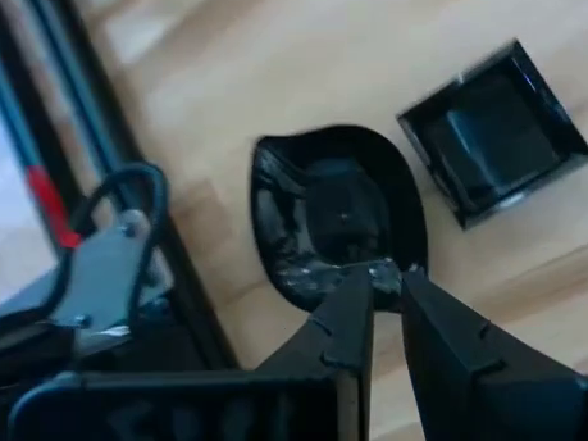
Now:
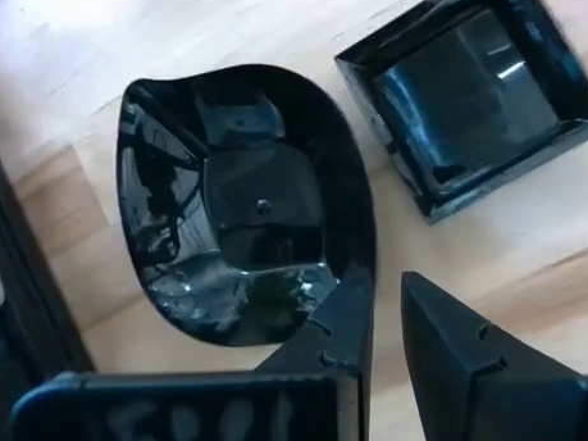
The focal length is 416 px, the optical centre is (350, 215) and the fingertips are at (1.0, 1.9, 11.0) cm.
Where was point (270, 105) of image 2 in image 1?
[355, 152]
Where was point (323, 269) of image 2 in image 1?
[390, 263]
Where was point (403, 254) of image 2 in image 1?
[446, 251]
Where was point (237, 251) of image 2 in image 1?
[327, 251]
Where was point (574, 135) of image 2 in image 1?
[567, 165]
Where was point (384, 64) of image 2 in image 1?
[431, 119]
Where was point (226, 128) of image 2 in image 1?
[324, 167]
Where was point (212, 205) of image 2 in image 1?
[310, 219]
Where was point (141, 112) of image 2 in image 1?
[268, 159]
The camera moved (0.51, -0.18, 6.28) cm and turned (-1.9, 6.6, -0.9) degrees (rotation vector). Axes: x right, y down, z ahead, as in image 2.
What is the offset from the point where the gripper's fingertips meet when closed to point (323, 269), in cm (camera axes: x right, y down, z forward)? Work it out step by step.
Match in image 1: (390, 263)
Lens distortion: small
Without the rotation = (390, 263) rotated by (1.9, -6.6, 0.9) degrees = (341, 249)
Parallax in y = 249 - 269 = -20 px
Pixels from centre = 249 - 215 = 34 px
Depth = (focal length * move down - pixels from centre * move ahead) / parallax = (416 * (-0.18) - 34 * 6.28) / (-20) = (-74.88 - 213.52) / (-20) = -288.4 / (-20) = 14.4 cm
Right of the camera = (x - centre x) * depth / focal length = (323 - 350) * 14.4 / 416 = -0.9 cm
Down from the camera = (y - centre y) * depth / focal length = (269 - 215) * 14.4 / 416 = 1.9 cm
Offset = (right, down, depth) - fingertips = (-0.9, 1.9, 14.4) - (1.0, 1.9, 11.0) = (-1.9, 0.0, 3.4) cm
Would the fingertips close on that exact spot? no
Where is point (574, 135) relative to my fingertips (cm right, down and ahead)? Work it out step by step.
Match in image 1: (567, 165)
Lens distortion: small
Without the rotation = (567, 165) rotated by (1.9, -6.6, 0.9) degrees = (511, 157)
Parallax in x = 511 - 574 = -63 px
Pixels from centre = 511 - 350 = 161 px
Depth = (focal length * move right - pixels from centre * move ahead) / parallax = (416 * 0.51 - 161 * 6.28) / (-63) = (212.16 - 1011.08) / (-63) = -798.92 / (-63) = 12.7 cm
Right of the camera = (x - centre x) * depth / focal length = (574 - 350) * 12.7 / 416 = 6.8 cm
Down from the camera = (y - centre y) * depth / focal length = (135 - 215) * 12.7 / 416 = -2.4 cm
Offset = (right, down, depth) - fingertips = (6.8, -2.4, 12.7) - (1.0, 1.9, 11.0) = (5.8, -4.3, 1.7) cm
Would the fingertips close on that exact spot? no
